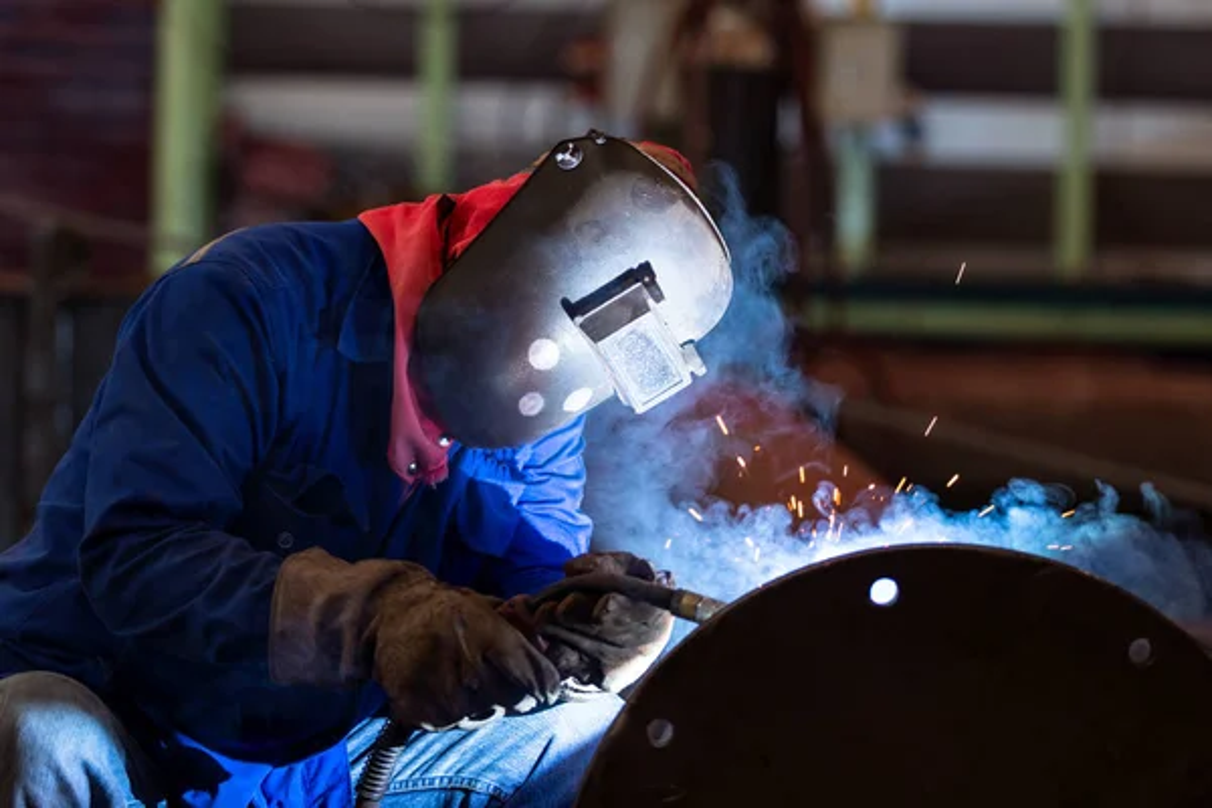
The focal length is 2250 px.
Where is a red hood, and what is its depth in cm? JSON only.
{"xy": [419, 269], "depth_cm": 212.1}
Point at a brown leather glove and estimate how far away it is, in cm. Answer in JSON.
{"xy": [402, 641], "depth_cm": 183.4}
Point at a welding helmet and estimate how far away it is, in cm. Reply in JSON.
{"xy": [572, 297], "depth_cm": 207.0}
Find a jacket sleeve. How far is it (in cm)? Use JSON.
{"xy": [184, 471], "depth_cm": 195.2}
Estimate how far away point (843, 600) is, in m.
1.759
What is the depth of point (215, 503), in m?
1.980
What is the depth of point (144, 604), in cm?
193.3
